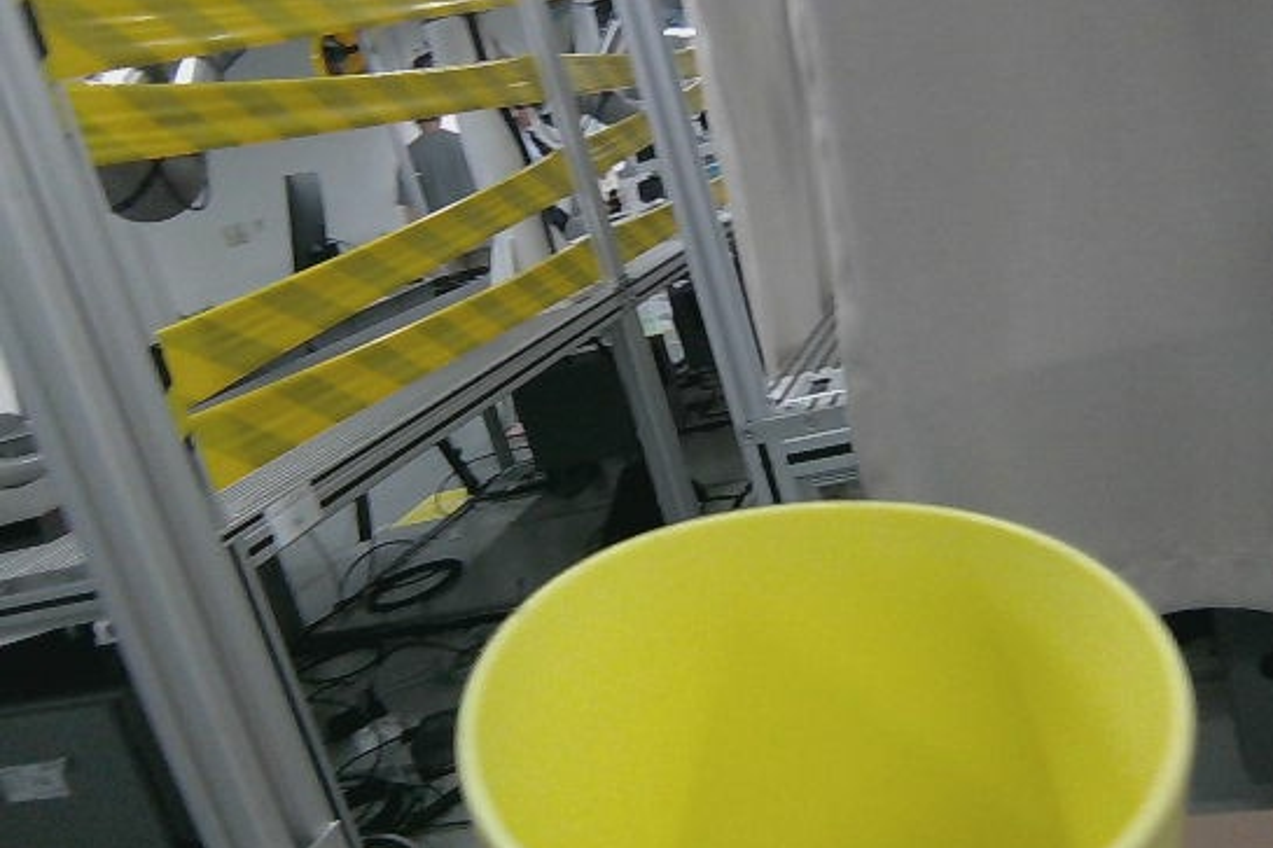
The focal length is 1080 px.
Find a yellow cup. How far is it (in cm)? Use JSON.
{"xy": [849, 697], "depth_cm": 13.8}
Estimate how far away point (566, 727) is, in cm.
11.7
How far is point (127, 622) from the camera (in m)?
0.367
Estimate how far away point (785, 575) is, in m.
0.136
